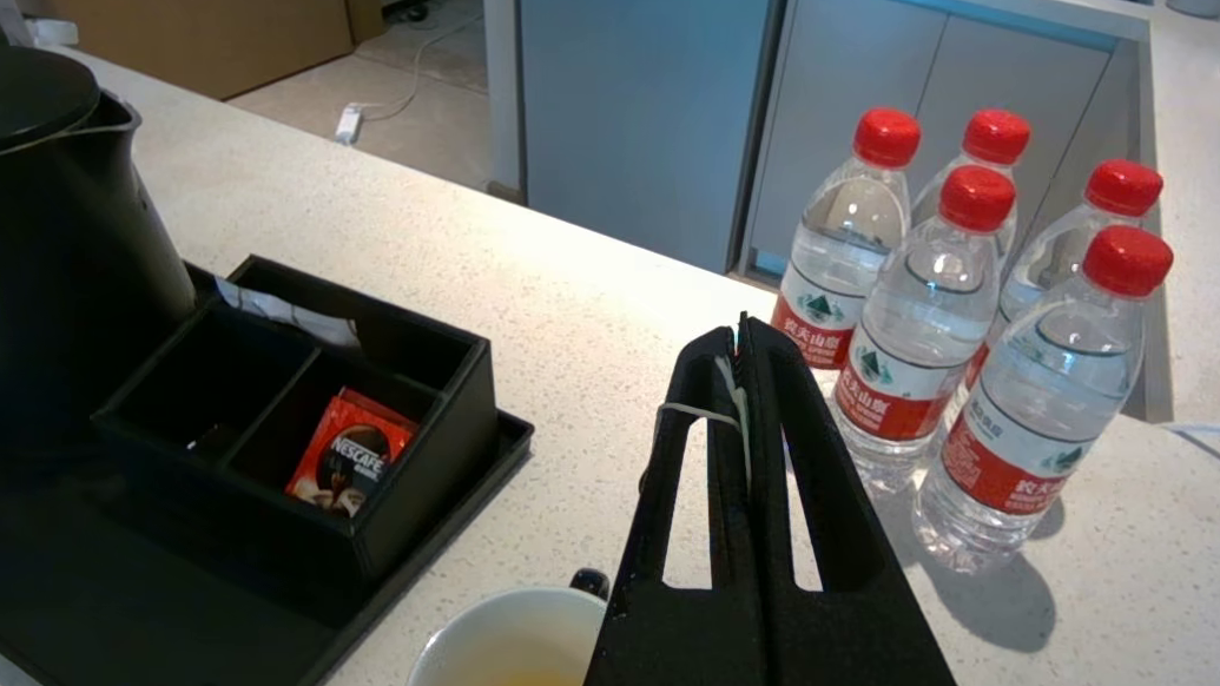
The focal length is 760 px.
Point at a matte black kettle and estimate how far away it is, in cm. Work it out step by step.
Location: (57, 295)
Endpoints: (56, 54), (56, 453)
Apparent span = 453 - 54 = 399 px
True span ≈ 21.7 cm
Depth = focal length × true span / apparent span = 760 × 21.7 / 399 = 41.3 cm
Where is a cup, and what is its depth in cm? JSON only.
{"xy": [502, 663], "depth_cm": 30.3}
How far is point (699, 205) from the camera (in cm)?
172.4
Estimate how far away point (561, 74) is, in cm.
171.7
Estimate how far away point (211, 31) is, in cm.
239.3
